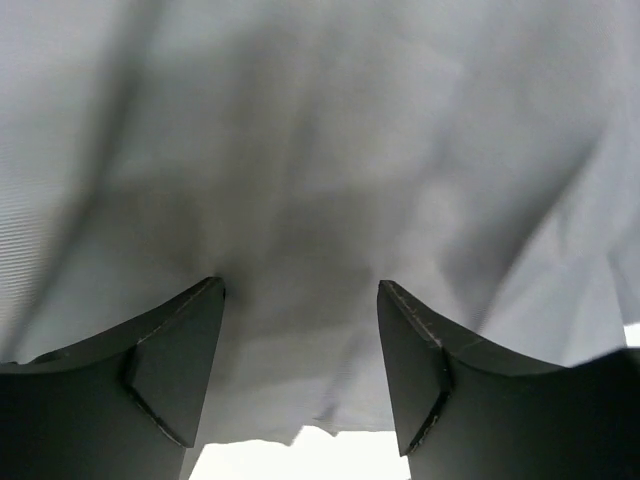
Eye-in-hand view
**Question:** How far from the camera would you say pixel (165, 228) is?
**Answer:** It's roughly 5.7 inches from the lens.

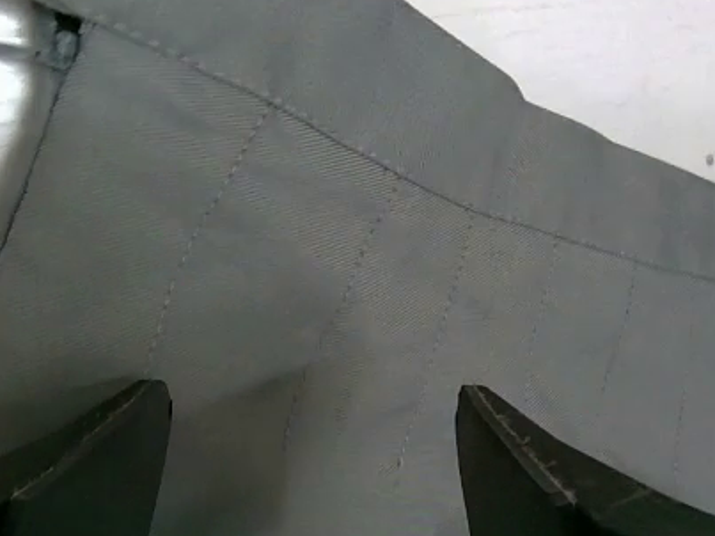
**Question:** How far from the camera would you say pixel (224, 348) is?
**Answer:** It's roughly 6.5 inches from the lens.

